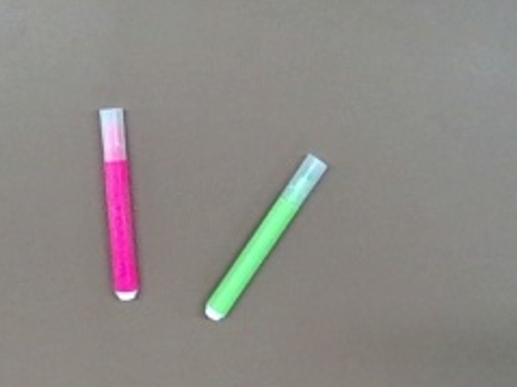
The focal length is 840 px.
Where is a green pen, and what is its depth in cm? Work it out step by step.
Position in the image: (258, 247)
Edges: (210, 319), (319, 158)
Span in the image = sqrt((319 - 210)**2 + (319 - 158)**2) = 194 px
Physical span ~ 13.5 cm
Depth = focal length * physical span / span in the image = 840 * 13.5 / 194 = 58.5 cm
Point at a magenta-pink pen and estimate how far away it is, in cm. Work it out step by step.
Position in the image: (113, 117)
Edges: (110, 108), (127, 300)
Span in the image = sqrt((127 - 110)**2 + (300 - 108)**2) = 193 px
Physical span ~ 13.3 cm
Depth = focal length * physical span / span in the image = 840 * 13.3 / 193 = 57.9 cm
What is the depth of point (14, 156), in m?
0.583
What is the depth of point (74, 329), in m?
0.605
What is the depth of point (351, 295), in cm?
59.6
